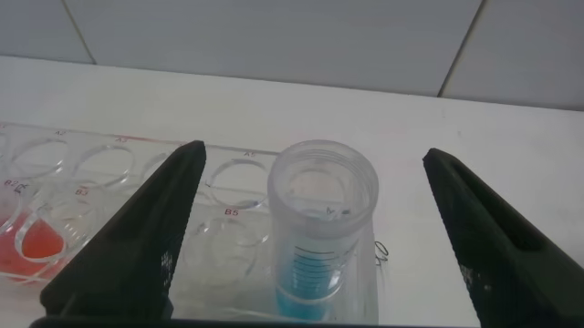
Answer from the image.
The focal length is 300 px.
Question: What's the camera's distance to point (101, 60)? Give it in m. Use a full sentence.
Answer: Point (101, 60) has a depth from the camera of 0.342 metres.

Question: Camera-wise, point (516, 285) or point (145, 97), which is closer? Use a full sentence.
Answer: Comparing point (516, 285) and point (145, 97), the smaller distance from the camera belongs to point (516, 285).

Question: Which one is deeper in the image, point (219, 289) or point (412, 225)? Use a full sentence.
Answer: Of point (412, 225) and point (219, 289), the one farther from the camera is point (412, 225).

Question: What distance separates point (186, 201) from the camera? Give it in m. Use a full sentence.
Answer: The distance between the lens and point (186, 201) is 0.101 metres.

